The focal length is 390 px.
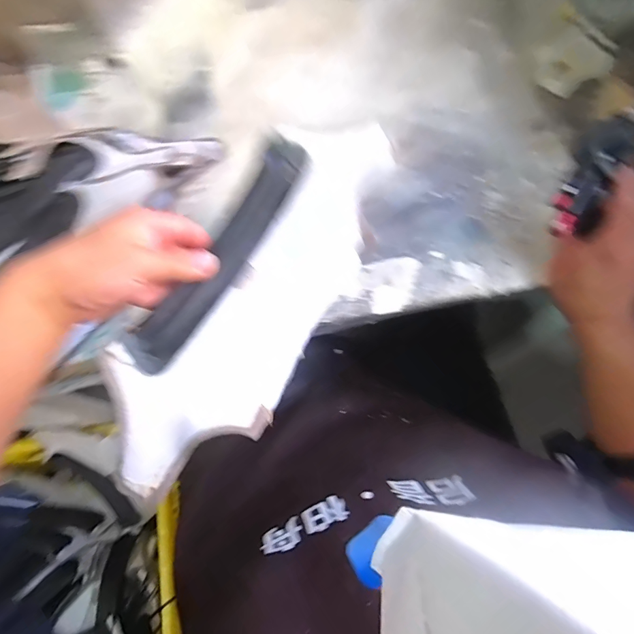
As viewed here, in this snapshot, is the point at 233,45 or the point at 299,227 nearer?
the point at 299,227

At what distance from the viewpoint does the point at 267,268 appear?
1.158ft

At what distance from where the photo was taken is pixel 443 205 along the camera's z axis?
504mm

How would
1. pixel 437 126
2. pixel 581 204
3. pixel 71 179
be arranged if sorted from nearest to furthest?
pixel 581 204 → pixel 71 179 → pixel 437 126

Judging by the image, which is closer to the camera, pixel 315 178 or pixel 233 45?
pixel 315 178

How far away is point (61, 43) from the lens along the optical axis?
0.564 meters

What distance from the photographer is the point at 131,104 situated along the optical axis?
0.572m

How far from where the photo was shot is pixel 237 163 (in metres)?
0.534

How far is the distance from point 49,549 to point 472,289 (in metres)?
0.892

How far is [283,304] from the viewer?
363mm

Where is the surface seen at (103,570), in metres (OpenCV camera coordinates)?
(-0.426, 0.505, 0.764)

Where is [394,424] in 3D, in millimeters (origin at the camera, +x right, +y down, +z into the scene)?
(101, 140, 504)

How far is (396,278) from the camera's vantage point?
465mm

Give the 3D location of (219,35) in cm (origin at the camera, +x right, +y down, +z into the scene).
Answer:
(-14.8, -42.9, 58.6)

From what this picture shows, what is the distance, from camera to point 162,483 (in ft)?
0.963

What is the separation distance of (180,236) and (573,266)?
0.395 meters

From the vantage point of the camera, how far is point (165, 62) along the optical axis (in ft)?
1.935

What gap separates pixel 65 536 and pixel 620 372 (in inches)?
38.18

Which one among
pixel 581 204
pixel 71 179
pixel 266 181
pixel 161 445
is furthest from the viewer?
pixel 71 179

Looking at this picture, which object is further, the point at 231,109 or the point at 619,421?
the point at 231,109

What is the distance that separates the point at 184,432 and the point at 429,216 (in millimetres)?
383

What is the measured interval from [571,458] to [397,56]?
0.580m

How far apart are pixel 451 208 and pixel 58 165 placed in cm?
49.4
